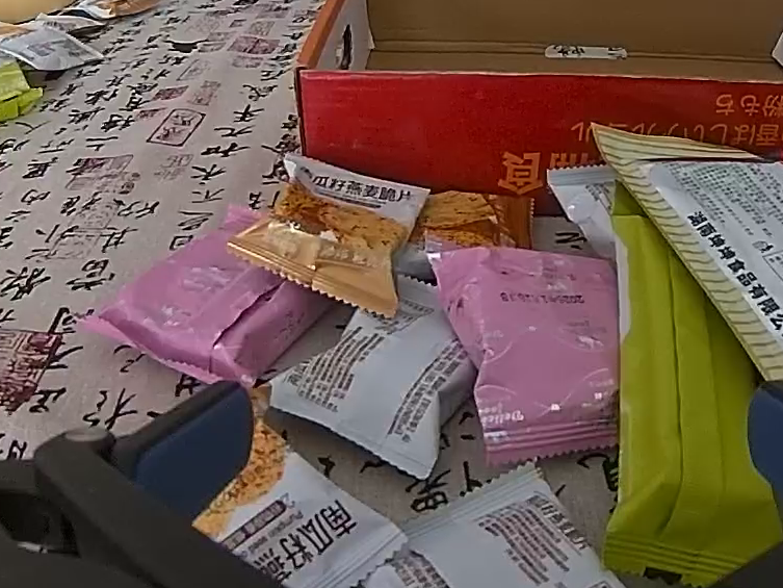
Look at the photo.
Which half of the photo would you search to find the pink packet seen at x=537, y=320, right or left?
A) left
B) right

B

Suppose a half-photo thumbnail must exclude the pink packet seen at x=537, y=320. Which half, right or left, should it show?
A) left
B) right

A

